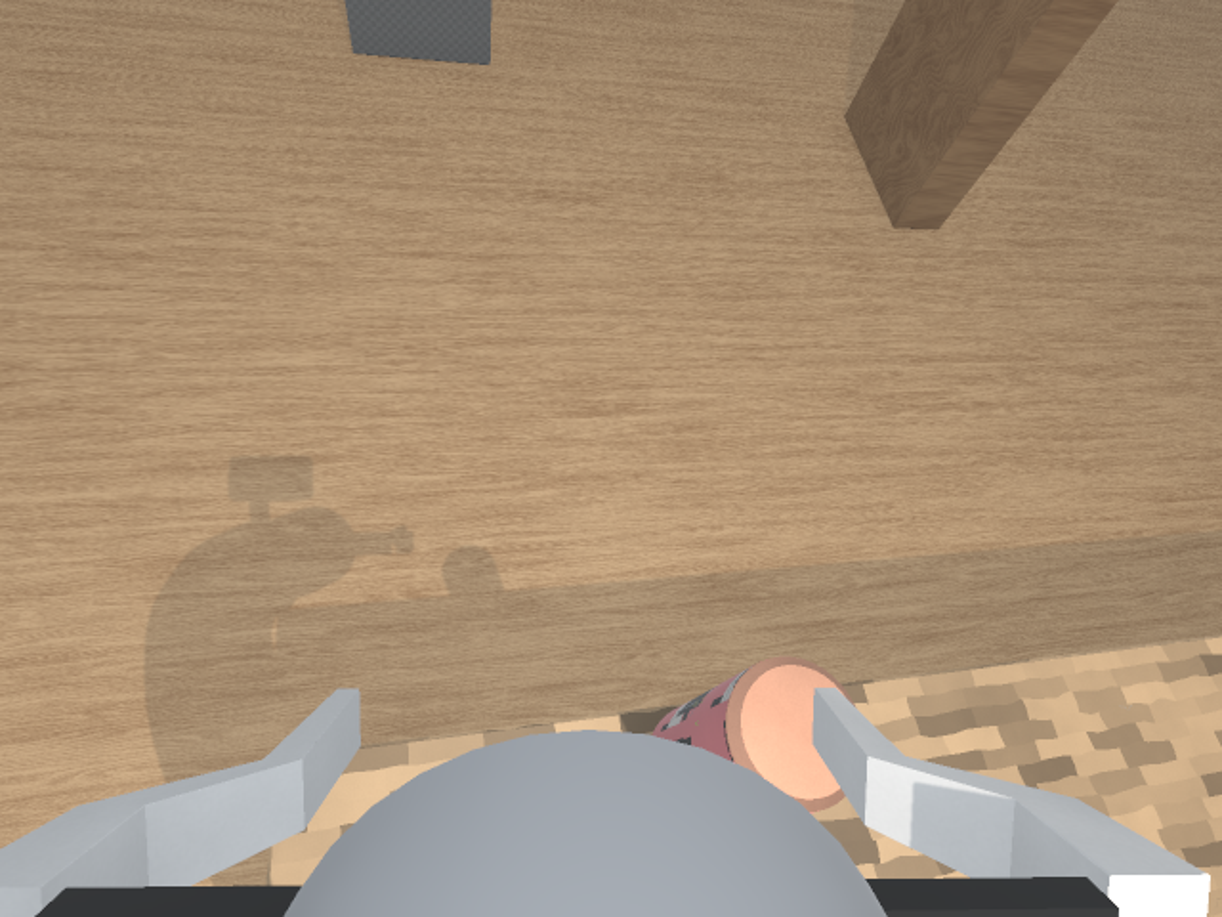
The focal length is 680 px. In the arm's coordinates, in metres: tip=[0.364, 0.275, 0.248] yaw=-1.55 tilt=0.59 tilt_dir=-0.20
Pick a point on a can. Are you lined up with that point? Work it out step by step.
Can: at (764, 726)
Going straight down, the gripper lands at: (520, 779)
Offset right in the image ≈ 0.078 m
Offset up in the image ≈ 0.010 m
Image right, in the arm's axes = (cos(yaw), sin(yaw)) = (cos(-1.55), sin(-1.55)) = (0.021, -1.000)
Image up, in the arm's axes = (-sin(yaw), cos(yaw)) = (1.000, 0.021)
Move = offset right · image right + offset up · image up = 0.078 · (0.021, -1.000) + 0.010 · (1.000, 0.021) = (0.012, -0.078) m
Target = tip + move = (0.364, 0.275) + (0.012, -0.078) = (0.376, 0.197) m
Length of the move = √(0.012² + (-0.078)²) = 0.079 m
Lined up (within 0.02 m)? 0.079 ≥ 0.02, so no
